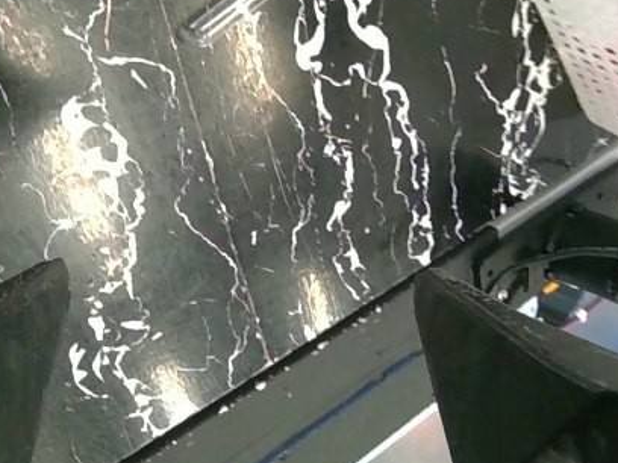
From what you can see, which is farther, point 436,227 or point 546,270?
point 546,270

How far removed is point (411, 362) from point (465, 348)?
350mm

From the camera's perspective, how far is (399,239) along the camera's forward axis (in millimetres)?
416

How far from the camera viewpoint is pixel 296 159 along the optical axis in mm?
342

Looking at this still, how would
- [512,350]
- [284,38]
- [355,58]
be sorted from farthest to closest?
[355,58], [284,38], [512,350]

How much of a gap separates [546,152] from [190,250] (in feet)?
1.016

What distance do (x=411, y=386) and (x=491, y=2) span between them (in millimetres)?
286

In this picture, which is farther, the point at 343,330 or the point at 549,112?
the point at 549,112

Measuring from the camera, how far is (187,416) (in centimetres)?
35.7

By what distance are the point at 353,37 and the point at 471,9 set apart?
0.098 m

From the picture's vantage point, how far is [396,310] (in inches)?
17.10

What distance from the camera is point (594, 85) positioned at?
1.420 feet

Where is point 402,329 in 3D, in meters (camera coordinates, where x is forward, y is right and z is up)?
(0.445, 0.067, -0.071)

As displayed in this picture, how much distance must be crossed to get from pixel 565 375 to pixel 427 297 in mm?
59

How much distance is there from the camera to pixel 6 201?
0.836ft

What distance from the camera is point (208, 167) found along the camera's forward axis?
0.310 meters

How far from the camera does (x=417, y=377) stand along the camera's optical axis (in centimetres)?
47.3

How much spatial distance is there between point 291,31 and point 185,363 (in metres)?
0.198

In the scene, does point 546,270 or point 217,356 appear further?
point 546,270

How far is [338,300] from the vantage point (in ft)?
1.314

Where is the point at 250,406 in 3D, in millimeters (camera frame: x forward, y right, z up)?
(382, -38, -112)

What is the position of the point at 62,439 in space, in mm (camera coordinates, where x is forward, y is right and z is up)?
(312, -133, -113)

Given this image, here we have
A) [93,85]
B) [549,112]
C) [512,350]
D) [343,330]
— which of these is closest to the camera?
[512,350]
